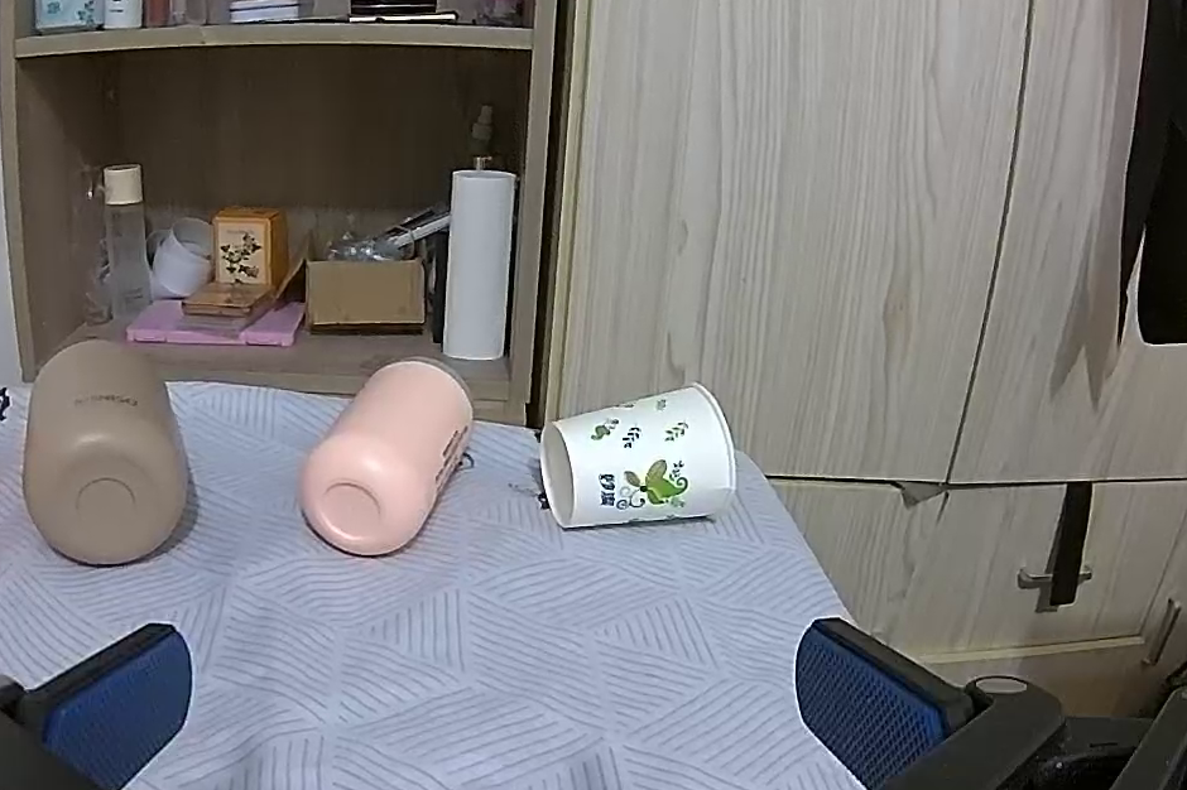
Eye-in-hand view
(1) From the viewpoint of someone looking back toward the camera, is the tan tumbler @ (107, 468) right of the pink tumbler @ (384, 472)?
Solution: Yes
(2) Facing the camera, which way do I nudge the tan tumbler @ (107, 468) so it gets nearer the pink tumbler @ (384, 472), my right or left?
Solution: Left
